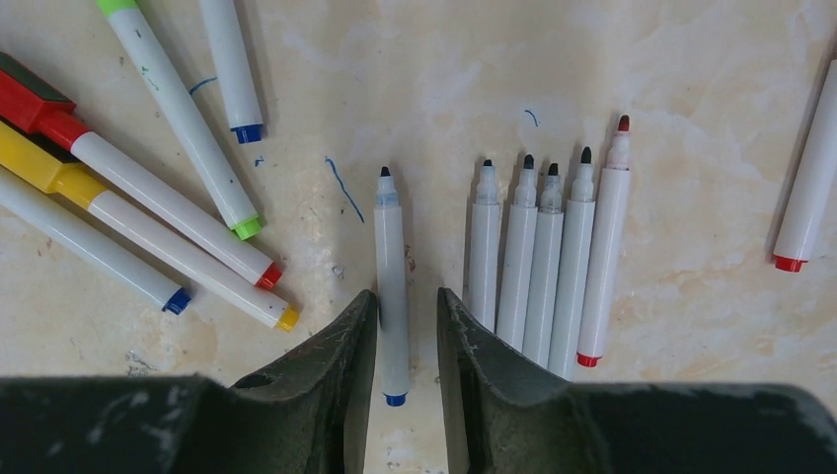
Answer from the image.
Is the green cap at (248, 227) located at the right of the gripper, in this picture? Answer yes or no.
no

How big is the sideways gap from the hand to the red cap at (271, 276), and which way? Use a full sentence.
The lateral offset of the red cap at (271, 276) from the gripper fingertips is 0.045 meters left.

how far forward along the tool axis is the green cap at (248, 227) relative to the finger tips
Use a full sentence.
Along where the gripper points, the separation between its tips and the green cap at (248, 227) is 0.010 meters.

